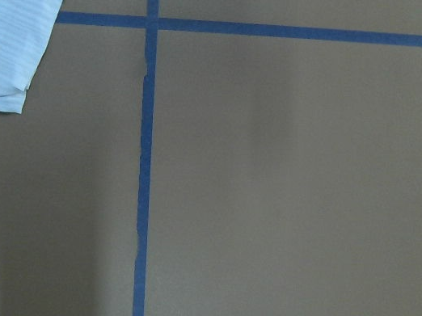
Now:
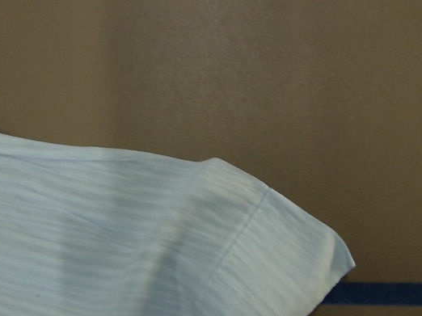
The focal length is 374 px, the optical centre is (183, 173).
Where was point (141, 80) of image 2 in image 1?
out of view
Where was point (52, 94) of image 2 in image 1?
out of view
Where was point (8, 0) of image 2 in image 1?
out of view
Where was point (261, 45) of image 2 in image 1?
out of view
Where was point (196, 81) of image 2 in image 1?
out of view
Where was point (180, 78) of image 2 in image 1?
out of view
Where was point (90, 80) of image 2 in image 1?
out of view
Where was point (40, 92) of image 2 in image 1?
out of view
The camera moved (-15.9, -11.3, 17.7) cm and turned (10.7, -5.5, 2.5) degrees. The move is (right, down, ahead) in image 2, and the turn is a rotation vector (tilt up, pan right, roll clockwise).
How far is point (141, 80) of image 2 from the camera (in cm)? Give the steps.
In image 1: out of view, so can't triangulate
Depth by eye ≈ 18.4 cm
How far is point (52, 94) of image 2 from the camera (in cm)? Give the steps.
In image 1: out of view, so can't triangulate
Depth by eye ≈ 18.6 cm
